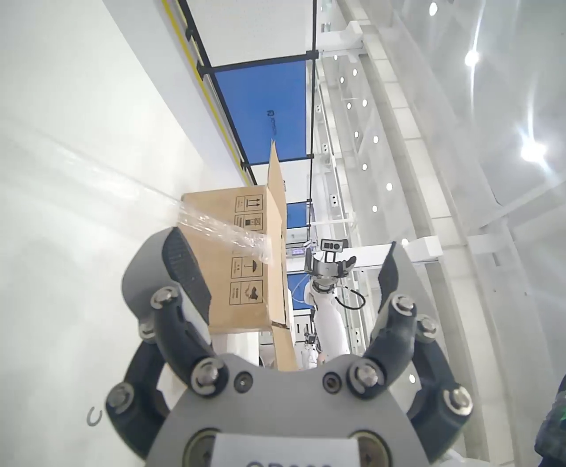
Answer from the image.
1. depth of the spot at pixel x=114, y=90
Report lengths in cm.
approximately 24.4 cm
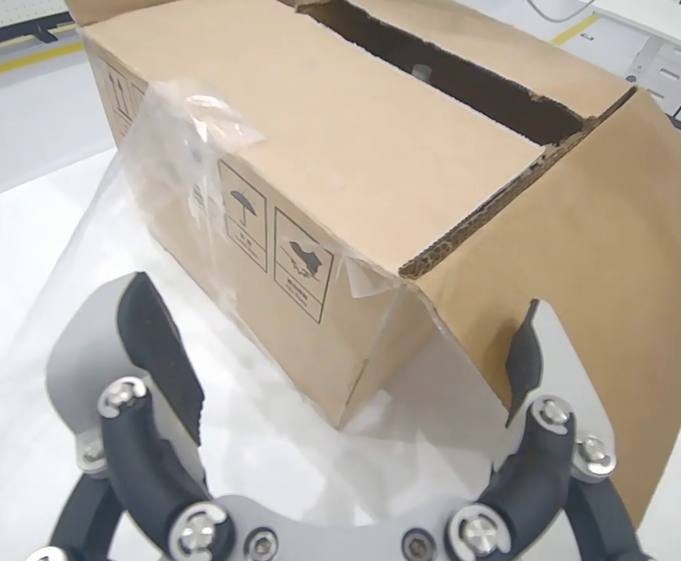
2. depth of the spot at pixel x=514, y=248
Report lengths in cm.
approximately 14.7 cm
